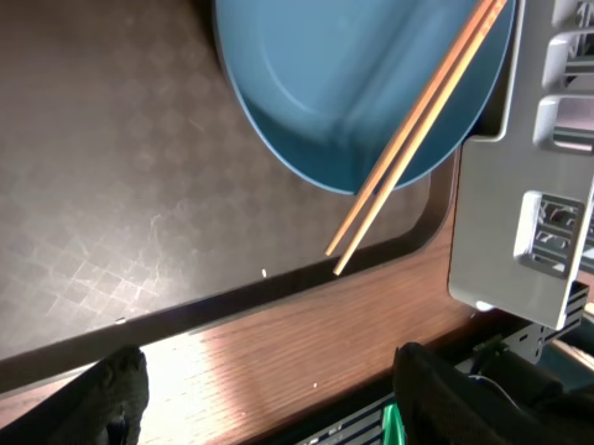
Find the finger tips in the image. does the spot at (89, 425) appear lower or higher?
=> lower
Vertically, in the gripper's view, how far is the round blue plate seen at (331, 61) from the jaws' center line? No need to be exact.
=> 5 centimeters up
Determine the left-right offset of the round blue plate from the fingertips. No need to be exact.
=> 4 centimeters right
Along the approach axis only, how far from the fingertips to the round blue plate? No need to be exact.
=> 20 centimeters
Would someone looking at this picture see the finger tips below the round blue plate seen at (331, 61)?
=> yes
